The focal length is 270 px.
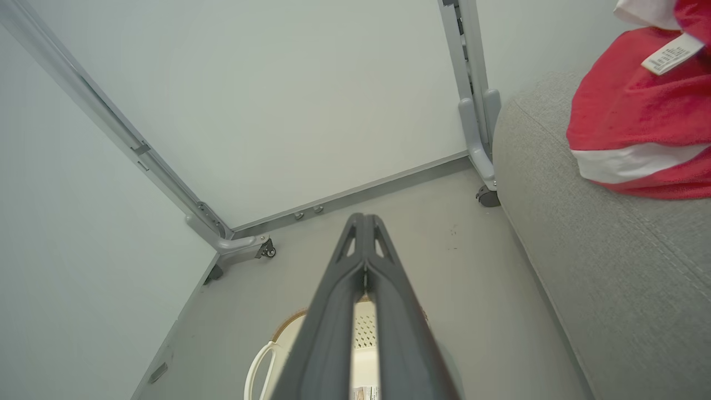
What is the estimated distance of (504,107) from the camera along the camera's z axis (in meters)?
0.466

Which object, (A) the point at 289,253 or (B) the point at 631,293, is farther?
(A) the point at 289,253

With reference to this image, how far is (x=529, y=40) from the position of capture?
639 mm

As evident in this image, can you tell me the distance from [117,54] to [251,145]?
1.367ft

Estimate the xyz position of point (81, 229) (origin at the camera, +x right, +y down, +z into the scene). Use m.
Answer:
(-0.640, 0.067, 0.611)

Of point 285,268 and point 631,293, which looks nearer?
point 631,293

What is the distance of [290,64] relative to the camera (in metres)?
0.707

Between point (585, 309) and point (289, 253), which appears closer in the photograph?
point (585, 309)

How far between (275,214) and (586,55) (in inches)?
40.40

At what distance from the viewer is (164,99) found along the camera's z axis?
77.9 centimetres

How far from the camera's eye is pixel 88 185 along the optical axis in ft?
2.133

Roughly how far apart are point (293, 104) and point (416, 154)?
393 millimetres

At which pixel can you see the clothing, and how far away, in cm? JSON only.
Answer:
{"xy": [633, 105], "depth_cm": 19.7}

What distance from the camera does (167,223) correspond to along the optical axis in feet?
2.679

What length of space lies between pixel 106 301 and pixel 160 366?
299 millimetres

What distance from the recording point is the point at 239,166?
90.0cm

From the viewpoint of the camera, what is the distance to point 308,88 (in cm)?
74.0

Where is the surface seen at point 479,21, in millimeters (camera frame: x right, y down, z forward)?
(291, -419, 625)
